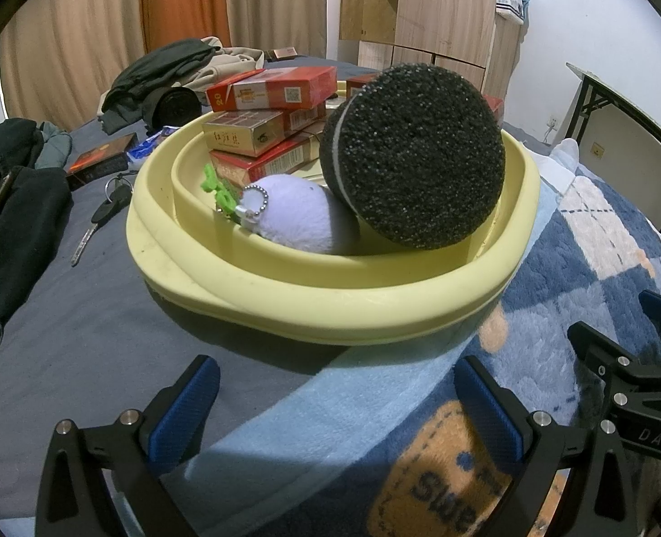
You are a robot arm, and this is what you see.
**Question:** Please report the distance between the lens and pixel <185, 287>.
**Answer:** ~8.8 cm

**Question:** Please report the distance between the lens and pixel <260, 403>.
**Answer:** ~8.9 cm

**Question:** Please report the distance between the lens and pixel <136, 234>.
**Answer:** ~10.7 cm

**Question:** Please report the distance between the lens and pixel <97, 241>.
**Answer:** ~14.5 cm

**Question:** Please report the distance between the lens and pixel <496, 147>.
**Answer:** ~8.1 cm

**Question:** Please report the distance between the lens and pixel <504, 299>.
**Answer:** ~11.4 cm

